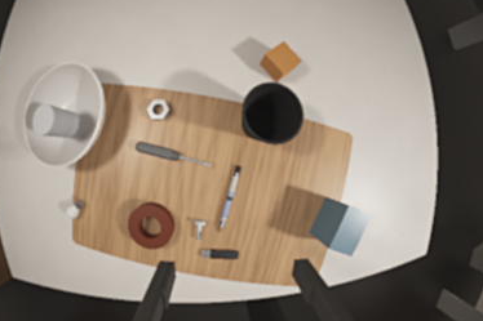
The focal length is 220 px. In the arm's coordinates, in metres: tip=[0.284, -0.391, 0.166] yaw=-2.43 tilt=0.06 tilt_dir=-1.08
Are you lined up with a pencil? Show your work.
Pencil: at (230, 197)
Going straight down, the gripper lands at: (221, 199)
Offset right in the picture ≈ 0.012 m
Offset up in the picture ≈ 0.005 m
Picture right, in the arm's axes = (cos(yaw), sin(yaw)) = (cos(-2.43), sin(-2.43)) = (-0.757, -0.653)
Picture up, in the arm's axes = (-sin(yaw), cos(yaw)) = (0.653, -0.757)
Move = offset right · picture right + offset up · picture up = 0.012 · (-0.757, -0.653) + 0.005 · (0.653, -0.757) = (-0.006, -0.012) m
Target = tip + move = (0.284, -0.391) + (-0.006, -0.012) = (0.278, -0.403) m
Distance to move = √((-0.006)² + (-0.012)²) = 0.013 m
Lined up (within 0.02 m)? 0.013 < 0.02, so yes
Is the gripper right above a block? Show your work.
Block: at (339, 226)
Going straight down, the gripper lands at: (221, 199)
Offset right in the picture ≈ 0.146 m
Offset up in the picture ≈ -0.023 m
Picture right, in the arm's axes = (cos(yaw), sin(yaw)) = (cos(-2.43), sin(-2.43)) = (-0.757, -0.653)
Picture up, in the arm's axes = (-sin(yaw), cos(yaw)) = (0.653, -0.757)
Move = offset right · picture right + offset up · picture up = 0.146 · (-0.757, -0.653) + (-0.023) · (0.653, -0.757) = (-0.126, -0.078) m
Target = tip + move = (0.284, -0.391) + (-0.126, -0.078) = (0.158, -0.469) m
Distance to move = √((-0.126)² + (-0.078)²) = 0.148 m
Lined up (within 0.02 m)? 0.148 ≥ 0.02, so no
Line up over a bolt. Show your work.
Bolt: at (199, 228)
Going straight down, the gripper lands at: (221, 199)
Offset right in the picture ≈ -0.029 m
Offset up in the picture ≈ -0.038 m
Picture right, in the arm's axes = (cos(yaw), sin(yaw)) = (cos(-2.43), sin(-2.43)) = (-0.757, -0.653)
Picture up, in the arm's axes = (-sin(yaw), cos(yaw)) = (0.653, -0.757)
Move = offset right · picture right + offset up · picture up = -0.029 · (-0.757, -0.653) + (-0.038) · (0.653, -0.757) = (-0.003, 0.048) m
Target = tip + move = (0.284, -0.391) + (-0.003, 0.048) = (0.281, -0.343) m
Distance to move = √((-0.003)² + 0.048²) = 0.048 m
Lined up before the move (within 0.02 m)? 0.048 ≥ 0.02, so no
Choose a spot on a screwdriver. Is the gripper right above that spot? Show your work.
Screwdriver: at (165, 154)
Going straight down, the gripper lands at: (221, 199)
Offset right in the picture ≈ -0.073 m
Offset up in the picture ≈ 0.063 m
Picture right, in the arm's axes = (cos(yaw), sin(yaw)) = (cos(-2.43), sin(-2.43)) = (-0.757, -0.653)
Picture up, in the arm's axes = (-sin(yaw), cos(yaw)) = (0.653, -0.757)
Move = offset right · picture right + offset up · picture up = -0.073 · (-0.757, -0.653) + 0.063 · (0.653, -0.757) = (0.096, 0.000) m
Target = tip + move = (0.284, -0.391) + (0.096, 0.000) = (0.380, -0.391) m
Distance to move = √(0.096² + 0.000²) = 0.096 m
Lined up (within 0.02 m)? 0.096 ≥ 0.02, so no
